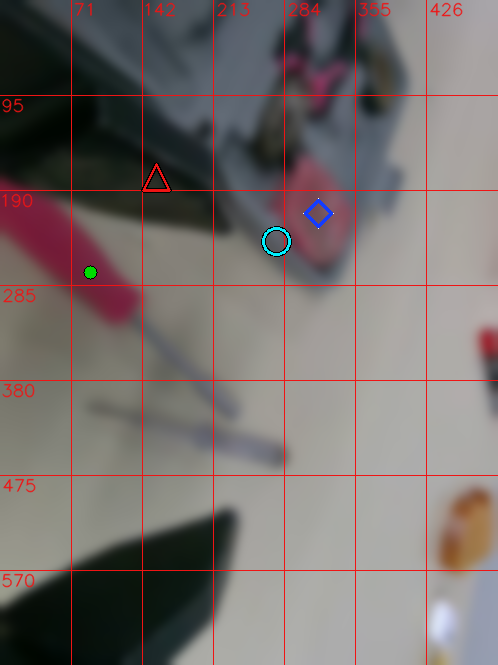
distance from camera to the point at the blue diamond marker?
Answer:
approx. 24.2 cm
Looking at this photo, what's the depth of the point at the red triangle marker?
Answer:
approx. 6.7 cm
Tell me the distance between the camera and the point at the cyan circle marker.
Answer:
approx. 22.6 cm
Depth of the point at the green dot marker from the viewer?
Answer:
approx. 16.5 cm
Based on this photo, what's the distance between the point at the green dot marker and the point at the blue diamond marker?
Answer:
approx. 14.0 cm
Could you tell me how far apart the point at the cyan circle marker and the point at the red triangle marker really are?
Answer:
approx. 16.4 cm
